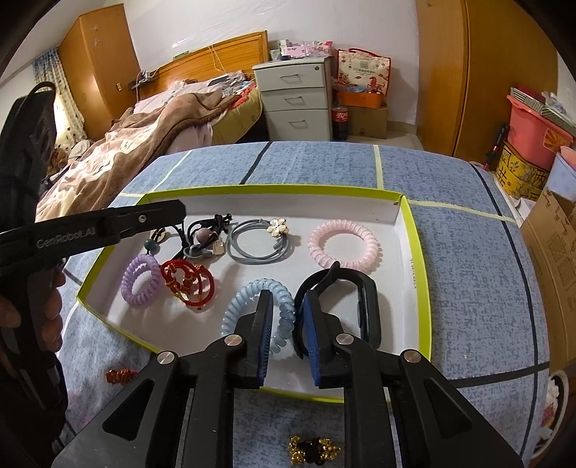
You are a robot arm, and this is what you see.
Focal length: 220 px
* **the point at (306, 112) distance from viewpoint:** 110.7 cm
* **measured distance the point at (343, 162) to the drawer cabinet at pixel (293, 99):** 106.9 cm
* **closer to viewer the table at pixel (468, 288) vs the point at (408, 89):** the table at pixel (468, 288)
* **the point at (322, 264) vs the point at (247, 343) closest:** the point at (247, 343)
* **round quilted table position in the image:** not in the image
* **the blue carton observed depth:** no blue carton visible
